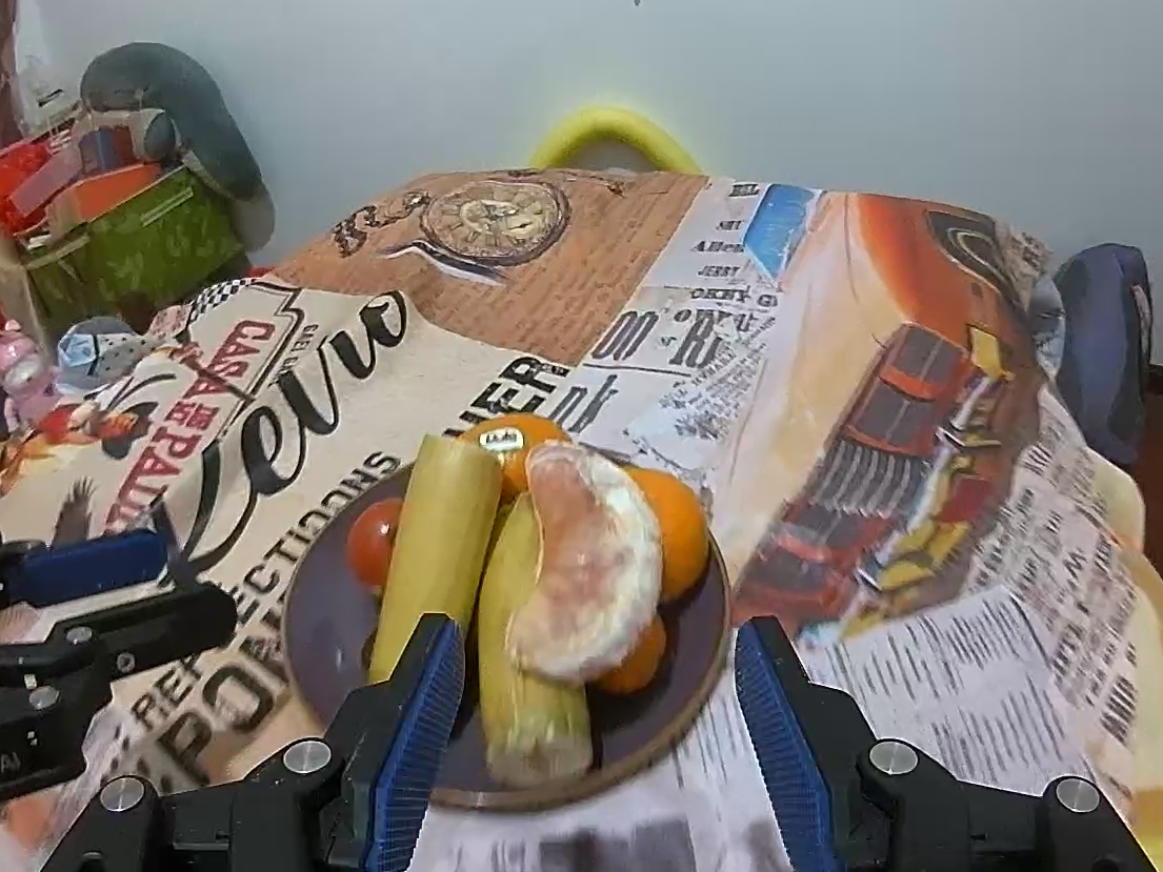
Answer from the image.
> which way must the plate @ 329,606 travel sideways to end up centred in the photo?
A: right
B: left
A: right
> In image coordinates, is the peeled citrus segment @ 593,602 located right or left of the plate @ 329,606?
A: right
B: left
A: right
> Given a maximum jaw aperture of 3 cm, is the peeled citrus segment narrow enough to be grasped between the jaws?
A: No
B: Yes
A: No
